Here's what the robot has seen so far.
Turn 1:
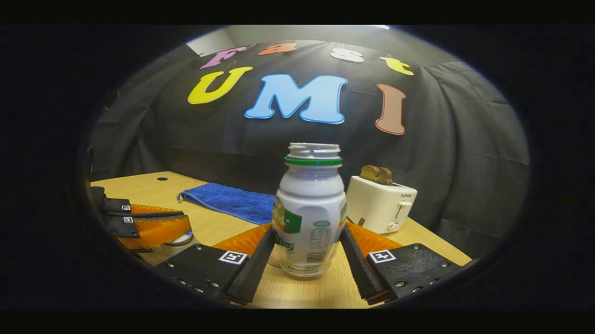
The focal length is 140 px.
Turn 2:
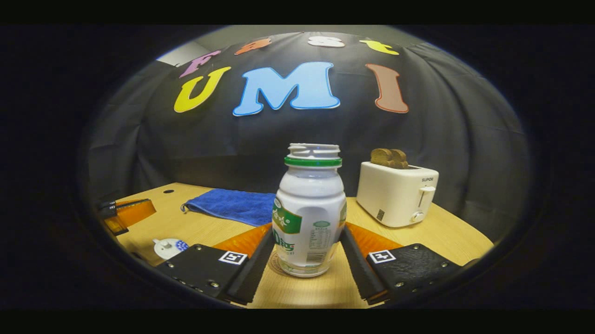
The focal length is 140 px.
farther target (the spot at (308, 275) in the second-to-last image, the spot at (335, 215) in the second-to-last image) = the spot at (308, 275) in the second-to-last image
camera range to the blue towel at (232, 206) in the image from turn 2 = 0.311 m
